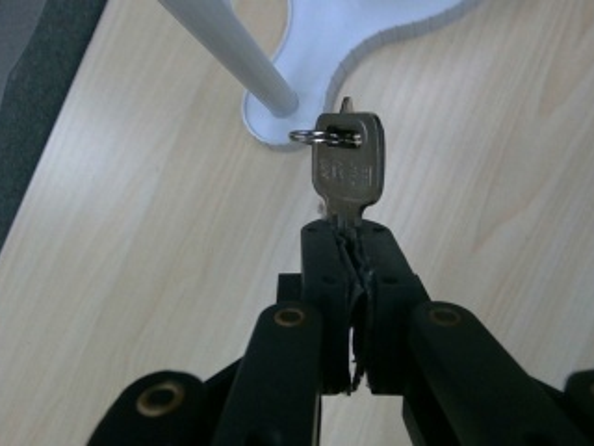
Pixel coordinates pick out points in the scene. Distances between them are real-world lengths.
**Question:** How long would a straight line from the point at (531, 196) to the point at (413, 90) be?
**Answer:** 3.9 in

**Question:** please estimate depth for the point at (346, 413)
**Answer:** 9.7 in

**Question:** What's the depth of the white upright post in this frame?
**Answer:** 7.6 in

